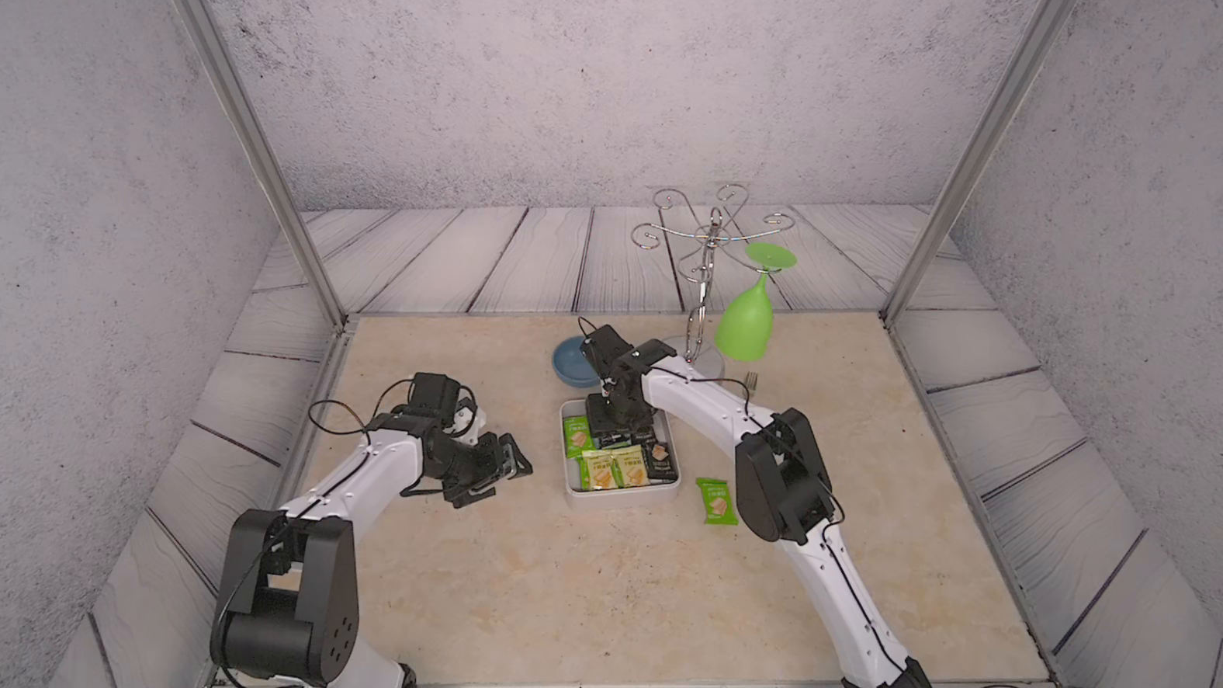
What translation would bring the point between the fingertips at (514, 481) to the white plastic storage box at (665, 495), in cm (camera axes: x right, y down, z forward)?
23.9, 3.4, 6.1
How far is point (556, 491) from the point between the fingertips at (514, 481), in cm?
10.4
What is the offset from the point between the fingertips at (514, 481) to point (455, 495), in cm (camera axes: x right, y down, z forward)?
-7.1, 0.2, -8.1
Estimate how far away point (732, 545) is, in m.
0.916
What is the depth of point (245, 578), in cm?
45.5
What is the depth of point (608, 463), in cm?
97.3
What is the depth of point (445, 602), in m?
0.860
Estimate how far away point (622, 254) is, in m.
1.163
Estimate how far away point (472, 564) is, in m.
0.894
